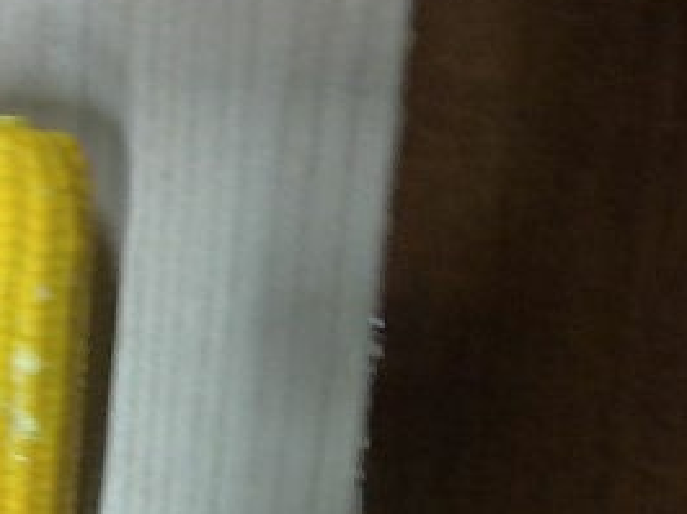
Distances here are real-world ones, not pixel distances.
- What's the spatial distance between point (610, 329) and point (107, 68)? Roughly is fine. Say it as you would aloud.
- fifteen centimetres
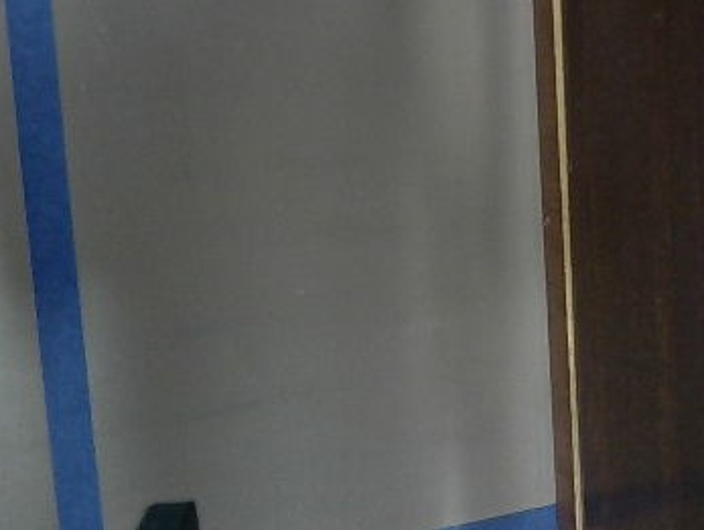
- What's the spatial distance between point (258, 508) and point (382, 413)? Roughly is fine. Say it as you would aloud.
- four centimetres
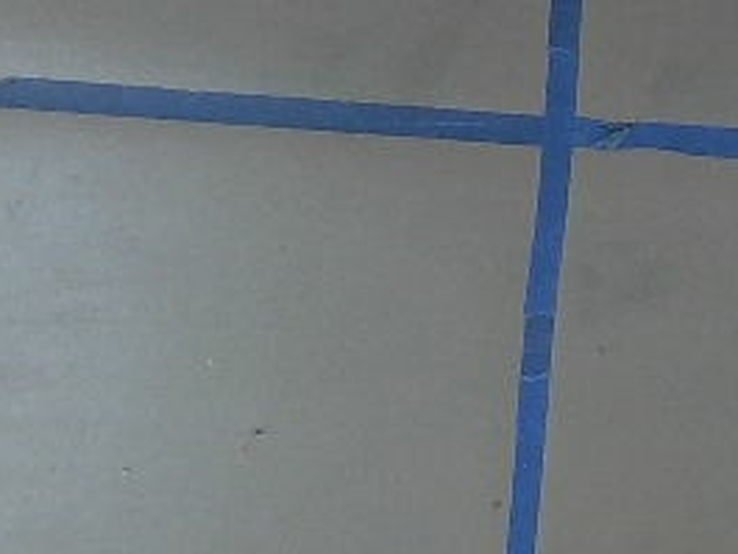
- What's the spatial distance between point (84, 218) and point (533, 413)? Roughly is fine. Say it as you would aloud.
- sixteen centimetres
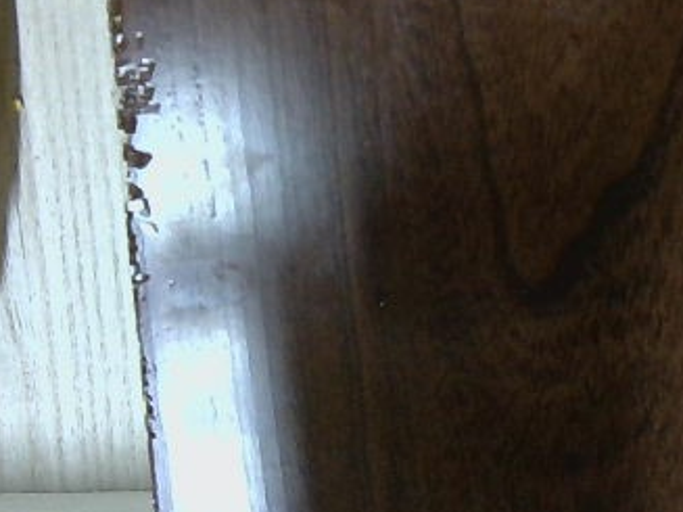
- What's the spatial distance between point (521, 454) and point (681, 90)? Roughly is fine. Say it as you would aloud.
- ten centimetres
